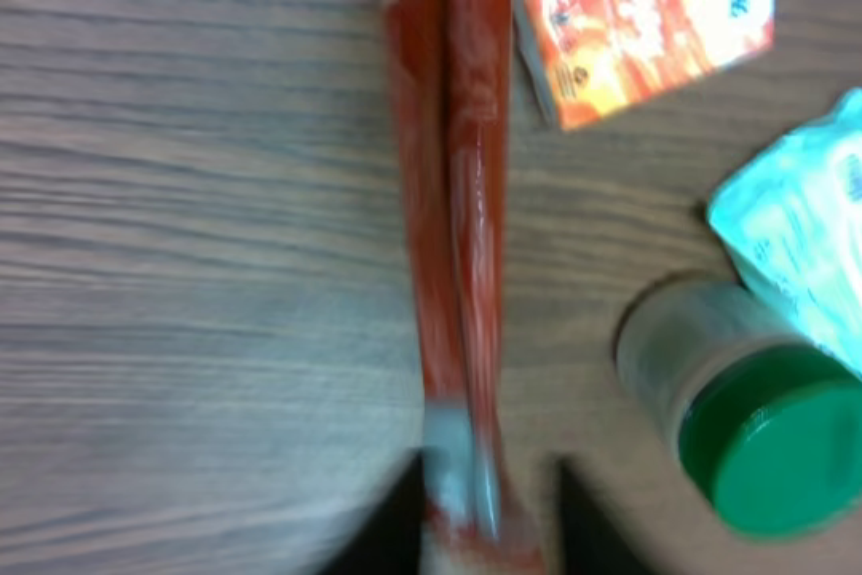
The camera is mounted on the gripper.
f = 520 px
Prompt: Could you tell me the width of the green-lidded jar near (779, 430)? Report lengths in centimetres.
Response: 6.1 centimetres.

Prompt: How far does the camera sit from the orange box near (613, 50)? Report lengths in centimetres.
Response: 15.5 centimetres.

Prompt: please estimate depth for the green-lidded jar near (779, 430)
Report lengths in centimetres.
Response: 15.6 centimetres.

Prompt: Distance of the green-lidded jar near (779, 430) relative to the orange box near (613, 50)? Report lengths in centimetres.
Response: 12.6 centimetres.

